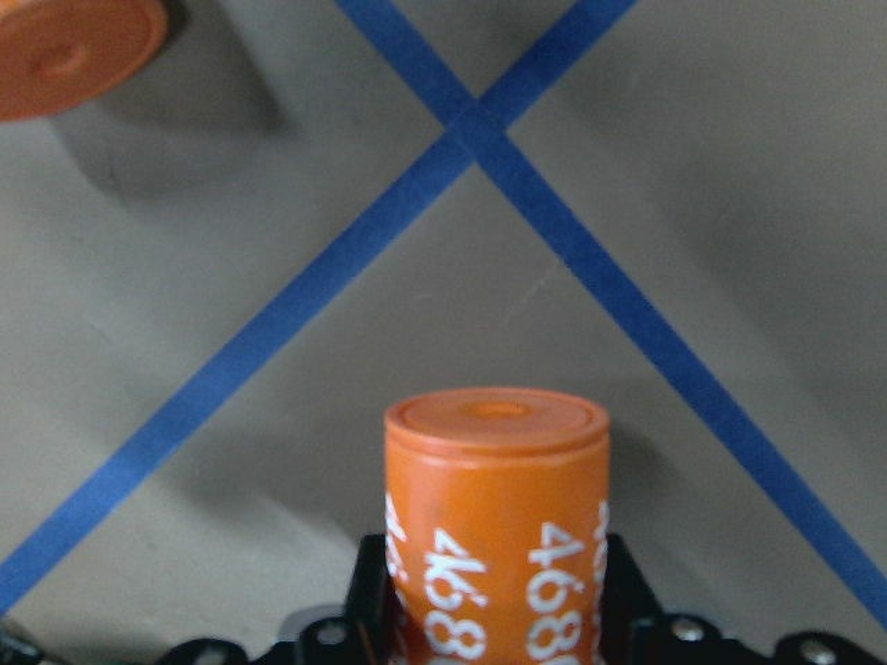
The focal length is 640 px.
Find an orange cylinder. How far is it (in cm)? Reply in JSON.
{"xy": [496, 471], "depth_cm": 11.9}
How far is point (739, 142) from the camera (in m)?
0.161
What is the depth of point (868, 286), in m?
0.170
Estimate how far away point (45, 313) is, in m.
0.154
